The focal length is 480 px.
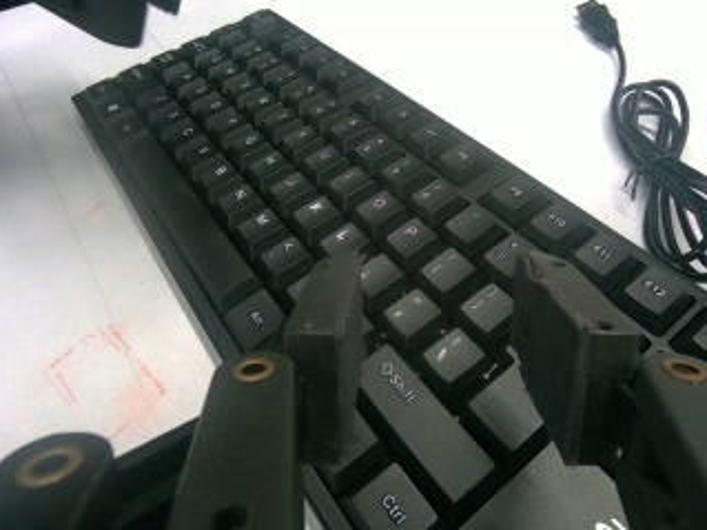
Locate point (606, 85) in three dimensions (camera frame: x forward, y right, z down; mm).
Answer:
(240, 132, -94)

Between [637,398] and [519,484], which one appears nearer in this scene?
[637,398]

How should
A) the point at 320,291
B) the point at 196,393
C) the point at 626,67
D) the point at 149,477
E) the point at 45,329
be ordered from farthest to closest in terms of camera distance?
1. the point at 626,67
2. the point at 45,329
3. the point at 196,393
4. the point at 320,291
5. the point at 149,477

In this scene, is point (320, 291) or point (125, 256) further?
point (125, 256)

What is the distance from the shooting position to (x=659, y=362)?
65 millimetres

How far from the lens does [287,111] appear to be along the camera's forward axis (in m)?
0.224

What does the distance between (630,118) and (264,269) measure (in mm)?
175

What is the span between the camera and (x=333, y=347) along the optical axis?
73mm

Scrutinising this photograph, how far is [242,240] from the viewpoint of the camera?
0.181 meters

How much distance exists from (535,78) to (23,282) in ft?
0.857

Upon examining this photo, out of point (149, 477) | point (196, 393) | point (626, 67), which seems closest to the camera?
point (149, 477)

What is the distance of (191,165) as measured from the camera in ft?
0.698

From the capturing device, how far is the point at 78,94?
0.277 meters

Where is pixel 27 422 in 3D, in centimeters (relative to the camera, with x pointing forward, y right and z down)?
(17.0, -10.8, 5.3)

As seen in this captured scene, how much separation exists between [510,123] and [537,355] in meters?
0.174

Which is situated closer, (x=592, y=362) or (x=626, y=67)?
(x=592, y=362)

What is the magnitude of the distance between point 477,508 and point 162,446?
0.271 ft

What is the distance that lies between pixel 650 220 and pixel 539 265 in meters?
0.120

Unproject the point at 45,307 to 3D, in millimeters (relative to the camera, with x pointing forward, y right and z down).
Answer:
(201, -121, 17)

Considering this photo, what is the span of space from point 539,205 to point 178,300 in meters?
0.141

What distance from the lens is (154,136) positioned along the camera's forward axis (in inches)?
9.39

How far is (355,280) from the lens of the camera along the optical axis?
0.090 metres

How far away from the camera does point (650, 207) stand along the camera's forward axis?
0.595 ft
